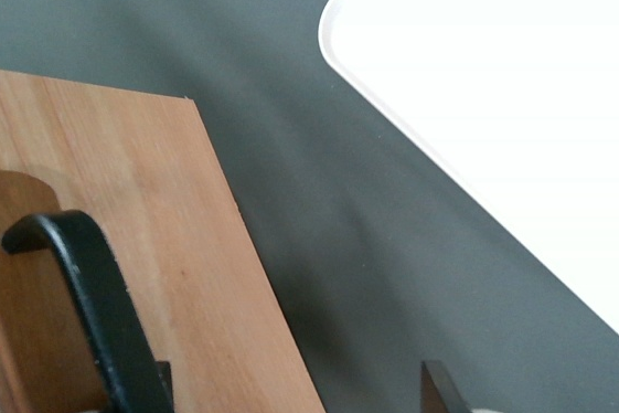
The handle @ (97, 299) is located eight centimetres from the end effector's fingertips.
